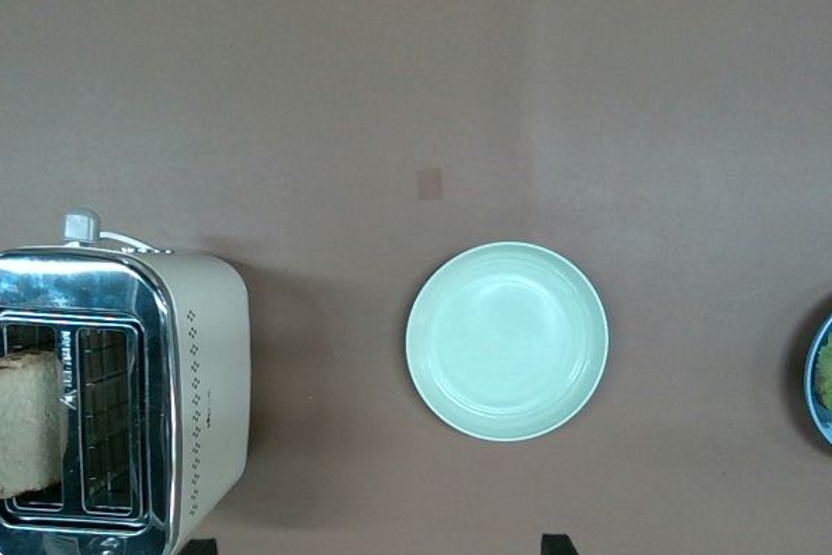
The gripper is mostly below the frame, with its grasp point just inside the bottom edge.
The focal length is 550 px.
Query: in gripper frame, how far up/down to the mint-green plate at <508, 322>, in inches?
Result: Shift 1.9 inches up.
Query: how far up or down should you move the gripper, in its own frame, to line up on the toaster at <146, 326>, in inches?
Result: It's 2.1 inches up.
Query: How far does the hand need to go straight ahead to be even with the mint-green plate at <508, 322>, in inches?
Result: About 15.5 inches.
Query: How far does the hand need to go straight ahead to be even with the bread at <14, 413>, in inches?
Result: About 8.3 inches.
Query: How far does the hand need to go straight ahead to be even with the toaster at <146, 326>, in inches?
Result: About 8.8 inches.
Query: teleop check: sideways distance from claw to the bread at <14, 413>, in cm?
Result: Roughly 27.1 centimetres left.
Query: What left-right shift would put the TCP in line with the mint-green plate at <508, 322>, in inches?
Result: About 4.0 inches right.
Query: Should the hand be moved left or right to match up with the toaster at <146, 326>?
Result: My answer: left.
